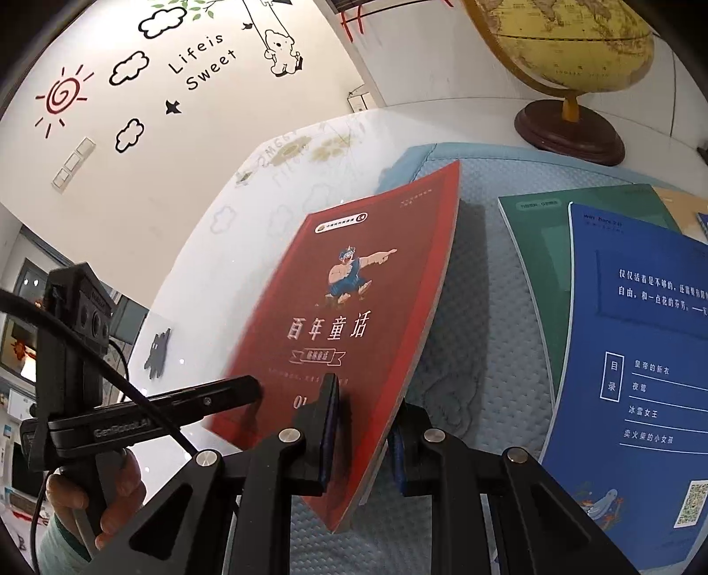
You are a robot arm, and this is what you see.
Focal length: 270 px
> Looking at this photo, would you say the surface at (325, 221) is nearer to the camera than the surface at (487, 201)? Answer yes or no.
no
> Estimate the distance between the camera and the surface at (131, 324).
From where the picture was taken, the surface at (131, 324) is about 1050 millimeters away.
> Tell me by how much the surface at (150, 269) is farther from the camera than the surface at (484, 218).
The distance from the camera to the surface at (150, 269) minus the distance to the surface at (484, 218) comes out to 862 millimeters.
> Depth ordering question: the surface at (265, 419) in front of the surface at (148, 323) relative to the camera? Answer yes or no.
yes
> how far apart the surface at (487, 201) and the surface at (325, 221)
Measured in 3D, the distance from the surface at (487, 201) to the surface at (325, 221) is 133 millimeters.
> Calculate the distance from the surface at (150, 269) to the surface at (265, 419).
The surface at (150, 269) and the surface at (265, 419) sit about 1326 millimeters from each other.
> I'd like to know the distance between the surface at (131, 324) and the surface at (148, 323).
In the real scene, the surface at (131, 324) and the surface at (148, 323) are separated by 1023 millimeters, point to point.
